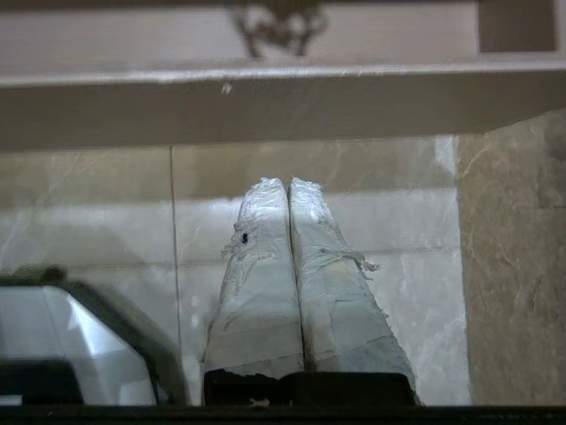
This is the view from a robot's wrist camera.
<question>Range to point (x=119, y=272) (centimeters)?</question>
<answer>It's about 67.3 cm away.</answer>
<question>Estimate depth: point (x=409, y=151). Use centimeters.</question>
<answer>Maybe 74.4 cm.</answer>
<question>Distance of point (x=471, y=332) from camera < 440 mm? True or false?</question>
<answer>False</answer>
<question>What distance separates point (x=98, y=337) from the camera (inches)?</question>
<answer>Its depth is about 18.6 in.</answer>
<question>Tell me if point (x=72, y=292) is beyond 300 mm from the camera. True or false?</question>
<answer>True</answer>
